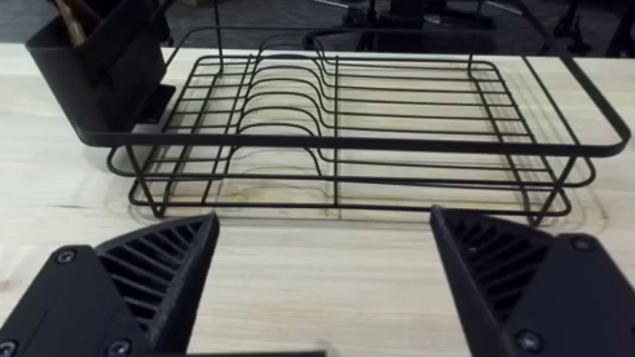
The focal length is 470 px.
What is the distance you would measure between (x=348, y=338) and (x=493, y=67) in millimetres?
427

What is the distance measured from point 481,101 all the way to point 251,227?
316 mm

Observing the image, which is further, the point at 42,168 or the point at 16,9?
the point at 16,9

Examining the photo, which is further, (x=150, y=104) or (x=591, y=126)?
(x=591, y=126)

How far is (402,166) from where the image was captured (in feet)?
1.502

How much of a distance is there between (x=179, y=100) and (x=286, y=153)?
14.9cm

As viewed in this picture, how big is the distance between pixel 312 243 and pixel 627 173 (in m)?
0.315

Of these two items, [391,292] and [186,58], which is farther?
[186,58]

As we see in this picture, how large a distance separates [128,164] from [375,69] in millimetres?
323

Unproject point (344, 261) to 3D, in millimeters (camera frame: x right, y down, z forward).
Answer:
(21, 65, 370)

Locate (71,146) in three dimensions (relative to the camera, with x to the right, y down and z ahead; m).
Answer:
(-0.251, -0.033, 0.484)

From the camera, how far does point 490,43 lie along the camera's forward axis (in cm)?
275.2

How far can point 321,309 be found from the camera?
337 mm

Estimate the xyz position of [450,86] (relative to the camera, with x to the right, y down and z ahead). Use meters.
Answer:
(0.162, -0.113, 0.576)

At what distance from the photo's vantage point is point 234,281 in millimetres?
356

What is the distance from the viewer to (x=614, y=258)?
375mm

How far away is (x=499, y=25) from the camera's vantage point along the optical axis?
2.949m

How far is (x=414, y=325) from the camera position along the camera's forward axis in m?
0.328

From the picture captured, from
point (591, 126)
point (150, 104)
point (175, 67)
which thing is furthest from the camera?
point (175, 67)

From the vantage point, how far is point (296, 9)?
318.1 centimetres

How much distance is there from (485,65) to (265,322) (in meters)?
0.452

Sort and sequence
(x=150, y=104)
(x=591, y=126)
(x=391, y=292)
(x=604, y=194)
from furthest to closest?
(x=591, y=126), (x=150, y=104), (x=604, y=194), (x=391, y=292)

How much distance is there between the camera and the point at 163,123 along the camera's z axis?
50.9cm
